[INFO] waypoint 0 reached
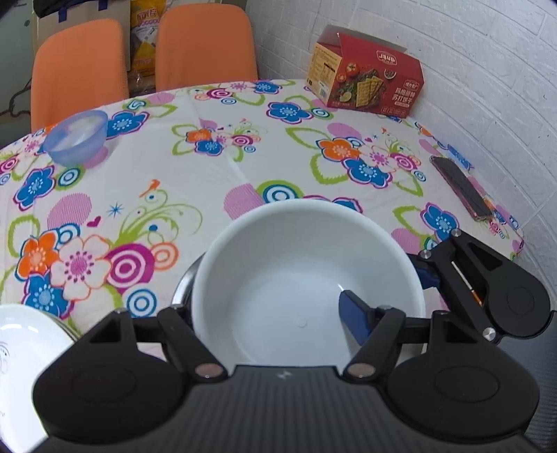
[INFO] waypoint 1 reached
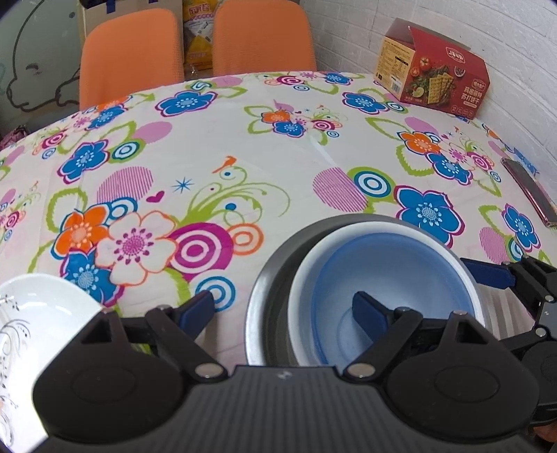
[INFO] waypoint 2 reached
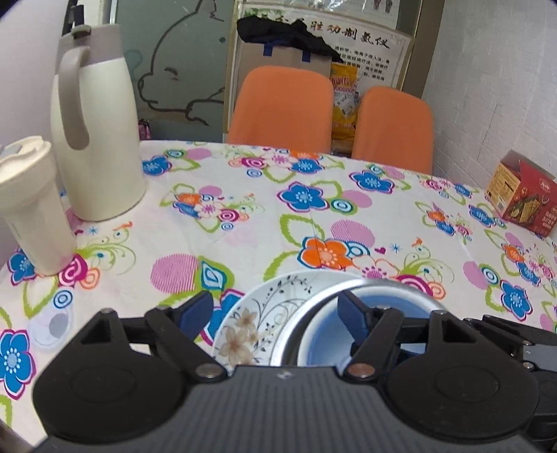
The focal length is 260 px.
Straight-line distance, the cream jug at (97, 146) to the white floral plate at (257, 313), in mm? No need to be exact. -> 263 mm.
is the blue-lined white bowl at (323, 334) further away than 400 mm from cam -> No.
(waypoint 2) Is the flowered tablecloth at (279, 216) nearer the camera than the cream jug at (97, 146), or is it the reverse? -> The cream jug.
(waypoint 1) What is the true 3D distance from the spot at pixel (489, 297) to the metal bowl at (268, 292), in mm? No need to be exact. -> 204 mm.
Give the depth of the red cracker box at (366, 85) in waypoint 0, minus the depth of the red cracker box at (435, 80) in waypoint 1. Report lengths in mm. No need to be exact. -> 69 mm.
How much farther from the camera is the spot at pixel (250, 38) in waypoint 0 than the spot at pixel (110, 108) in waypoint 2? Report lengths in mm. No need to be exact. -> 532 mm.
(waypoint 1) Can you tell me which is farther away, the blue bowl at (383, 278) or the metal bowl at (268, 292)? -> The blue bowl.
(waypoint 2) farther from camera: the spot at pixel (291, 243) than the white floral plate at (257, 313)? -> Yes.
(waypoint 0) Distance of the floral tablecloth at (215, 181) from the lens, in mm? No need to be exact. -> 281 mm.
